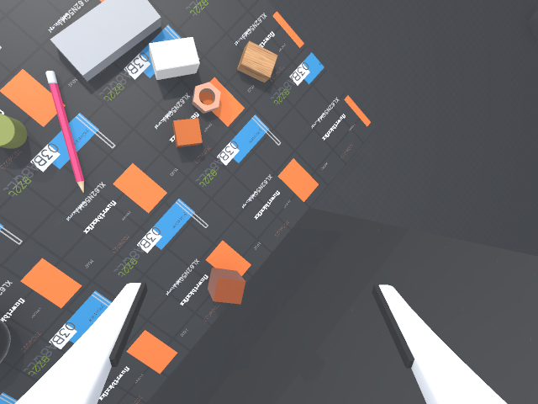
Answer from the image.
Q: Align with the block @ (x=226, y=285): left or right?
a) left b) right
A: a) left
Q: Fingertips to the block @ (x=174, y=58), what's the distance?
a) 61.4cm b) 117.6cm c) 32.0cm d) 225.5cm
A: c) 32.0cm
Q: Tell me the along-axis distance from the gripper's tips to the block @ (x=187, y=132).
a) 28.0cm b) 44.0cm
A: a) 28.0cm
